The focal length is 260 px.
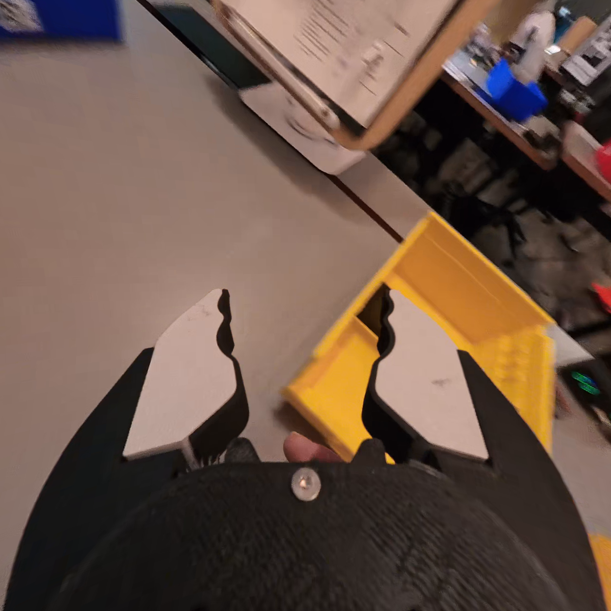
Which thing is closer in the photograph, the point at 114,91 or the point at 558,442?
the point at 114,91

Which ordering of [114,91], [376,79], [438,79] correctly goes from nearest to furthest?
[376,79]
[114,91]
[438,79]

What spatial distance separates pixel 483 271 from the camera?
0.341m

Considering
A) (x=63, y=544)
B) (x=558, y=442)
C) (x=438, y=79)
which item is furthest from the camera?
(x=438, y=79)

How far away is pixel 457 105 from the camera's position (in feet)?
4.351

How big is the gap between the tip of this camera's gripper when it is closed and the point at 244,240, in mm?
219

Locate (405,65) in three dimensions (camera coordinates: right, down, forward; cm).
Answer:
(12.2, -29.2, 31.1)

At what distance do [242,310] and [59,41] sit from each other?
1.542 ft

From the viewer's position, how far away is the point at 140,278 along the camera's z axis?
0.265 meters

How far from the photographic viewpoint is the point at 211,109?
421 mm

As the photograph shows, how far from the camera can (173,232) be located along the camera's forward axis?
301 millimetres

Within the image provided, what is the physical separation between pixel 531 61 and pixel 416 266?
5.301 feet

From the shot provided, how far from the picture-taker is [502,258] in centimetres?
211.2

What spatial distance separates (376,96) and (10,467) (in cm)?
50.5

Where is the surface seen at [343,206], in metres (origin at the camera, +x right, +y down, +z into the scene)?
(0.065, -0.170, 0.442)

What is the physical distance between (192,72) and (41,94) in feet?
0.766

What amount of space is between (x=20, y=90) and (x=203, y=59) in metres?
0.311

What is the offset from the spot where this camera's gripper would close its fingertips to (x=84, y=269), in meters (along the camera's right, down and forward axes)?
(-0.214, -0.027, 0.104)

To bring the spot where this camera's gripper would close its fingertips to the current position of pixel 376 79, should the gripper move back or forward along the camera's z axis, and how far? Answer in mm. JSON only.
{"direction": "forward", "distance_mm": 180}

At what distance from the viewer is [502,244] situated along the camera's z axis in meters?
2.206

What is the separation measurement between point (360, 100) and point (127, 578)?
441 millimetres

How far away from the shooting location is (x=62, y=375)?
0.683 feet

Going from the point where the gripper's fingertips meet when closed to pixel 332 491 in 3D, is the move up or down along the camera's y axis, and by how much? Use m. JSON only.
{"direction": "down", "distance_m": 0.044}

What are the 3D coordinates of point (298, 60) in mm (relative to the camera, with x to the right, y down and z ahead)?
(-10, -329, 345)

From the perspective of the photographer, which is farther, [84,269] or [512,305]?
[512,305]

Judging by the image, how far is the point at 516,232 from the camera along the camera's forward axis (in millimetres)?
2164
